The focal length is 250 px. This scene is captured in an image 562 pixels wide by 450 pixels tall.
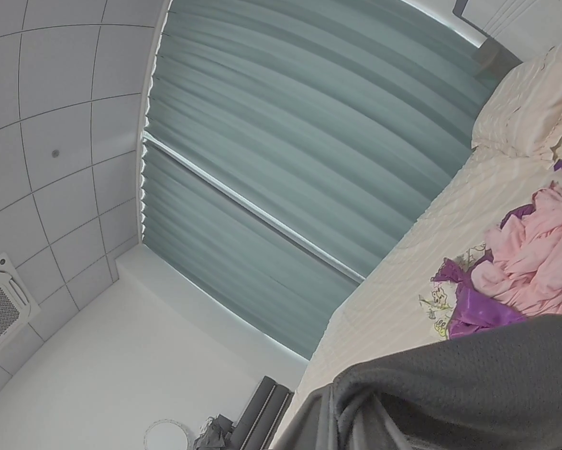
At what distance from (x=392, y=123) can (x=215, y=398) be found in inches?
124.50

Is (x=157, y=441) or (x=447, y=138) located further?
(x=157, y=441)

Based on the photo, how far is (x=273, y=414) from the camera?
7.221ft

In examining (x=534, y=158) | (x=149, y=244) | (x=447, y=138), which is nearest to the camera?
(x=534, y=158)

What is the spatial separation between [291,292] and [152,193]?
192.3 centimetres

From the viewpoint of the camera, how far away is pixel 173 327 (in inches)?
115.84

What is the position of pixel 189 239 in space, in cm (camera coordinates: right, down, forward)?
(-104.9, 14.3, 281.6)

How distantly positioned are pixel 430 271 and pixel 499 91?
0.838 meters

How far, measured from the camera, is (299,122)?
167.5 cm

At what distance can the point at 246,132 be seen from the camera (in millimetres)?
1904

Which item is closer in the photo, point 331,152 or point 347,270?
point 331,152

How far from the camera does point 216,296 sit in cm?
306.3

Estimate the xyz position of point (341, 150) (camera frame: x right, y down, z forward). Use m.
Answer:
(0.389, -0.505, 1.614)

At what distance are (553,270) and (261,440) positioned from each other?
279.2cm

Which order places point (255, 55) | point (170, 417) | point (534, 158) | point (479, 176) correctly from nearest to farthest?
point (534, 158) < point (479, 176) < point (255, 55) < point (170, 417)

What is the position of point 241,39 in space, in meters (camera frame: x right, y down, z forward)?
(-0.333, -1.321, 1.608)

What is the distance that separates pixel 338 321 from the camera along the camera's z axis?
58.04 inches

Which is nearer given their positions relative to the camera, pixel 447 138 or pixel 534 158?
pixel 534 158

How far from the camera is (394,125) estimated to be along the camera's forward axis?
1387 millimetres

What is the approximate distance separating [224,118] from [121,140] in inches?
46.62

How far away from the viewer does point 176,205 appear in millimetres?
2668

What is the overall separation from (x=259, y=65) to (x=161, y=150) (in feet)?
4.427

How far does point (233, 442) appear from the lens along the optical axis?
187.4 cm
